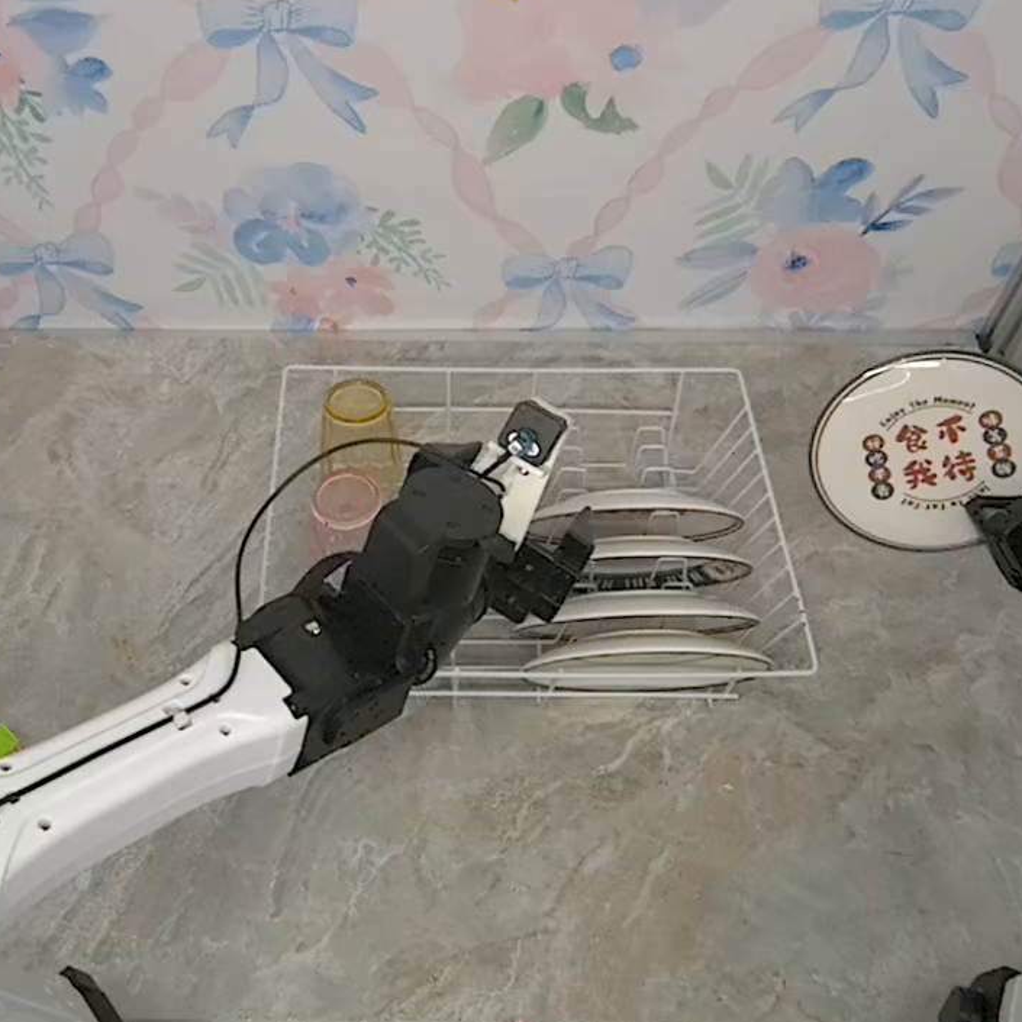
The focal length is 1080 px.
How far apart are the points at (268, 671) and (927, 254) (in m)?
0.95
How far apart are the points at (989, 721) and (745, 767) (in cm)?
22.4
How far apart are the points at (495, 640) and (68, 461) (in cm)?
48.0
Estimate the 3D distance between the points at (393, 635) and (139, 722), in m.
0.14
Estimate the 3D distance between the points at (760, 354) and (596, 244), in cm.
22.9
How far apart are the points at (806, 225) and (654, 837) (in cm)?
65.7
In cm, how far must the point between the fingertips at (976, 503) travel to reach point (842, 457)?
11.7
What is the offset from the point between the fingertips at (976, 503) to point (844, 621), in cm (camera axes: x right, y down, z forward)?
-6.5, 11.5, 11.2
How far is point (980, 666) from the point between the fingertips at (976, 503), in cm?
17.7
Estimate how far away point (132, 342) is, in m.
1.23
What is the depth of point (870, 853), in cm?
87.3
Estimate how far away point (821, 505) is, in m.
0.94
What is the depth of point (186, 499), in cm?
109.1
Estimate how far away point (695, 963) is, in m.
0.82
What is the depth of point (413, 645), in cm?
60.8
